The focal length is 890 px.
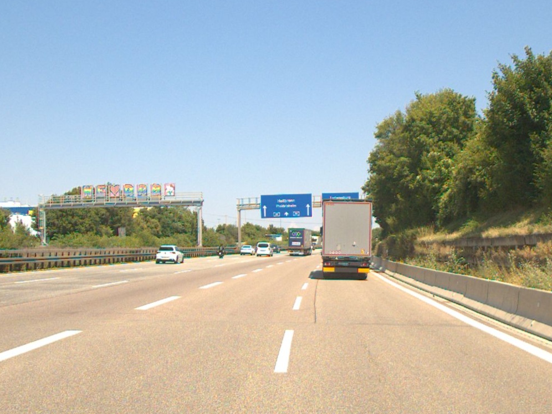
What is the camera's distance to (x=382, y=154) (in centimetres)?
6611

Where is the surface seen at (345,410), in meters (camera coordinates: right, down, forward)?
(0.68, 1.91, 8.73)

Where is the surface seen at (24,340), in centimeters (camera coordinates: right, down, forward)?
(-419, 212, 1491)

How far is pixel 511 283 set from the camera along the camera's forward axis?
23.3m

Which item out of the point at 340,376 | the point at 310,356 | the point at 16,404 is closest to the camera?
the point at 16,404

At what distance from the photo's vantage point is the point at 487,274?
26.2 meters

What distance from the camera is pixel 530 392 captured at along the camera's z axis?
33.0ft

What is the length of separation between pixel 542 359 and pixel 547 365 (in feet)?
2.11

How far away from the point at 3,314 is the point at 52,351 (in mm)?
7456

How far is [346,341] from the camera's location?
50.6 ft

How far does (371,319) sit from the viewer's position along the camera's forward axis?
20.4 meters

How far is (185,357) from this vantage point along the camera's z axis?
1305 cm

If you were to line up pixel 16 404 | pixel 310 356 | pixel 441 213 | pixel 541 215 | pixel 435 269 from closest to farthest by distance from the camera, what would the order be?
pixel 16 404
pixel 310 356
pixel 541 215
pixel 435 269
pixel 441 213

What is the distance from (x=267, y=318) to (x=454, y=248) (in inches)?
598

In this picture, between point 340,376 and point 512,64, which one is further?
point 512,64

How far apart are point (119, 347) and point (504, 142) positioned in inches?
937

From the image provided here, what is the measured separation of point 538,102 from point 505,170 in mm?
3716

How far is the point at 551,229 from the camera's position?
22910 millimetres

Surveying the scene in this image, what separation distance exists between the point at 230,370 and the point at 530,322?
8.52 m

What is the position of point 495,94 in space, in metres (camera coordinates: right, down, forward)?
(7.65, -3.72, 31.20)

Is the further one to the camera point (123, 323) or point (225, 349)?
point (123, 323)

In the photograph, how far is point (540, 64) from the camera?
29.9 meters
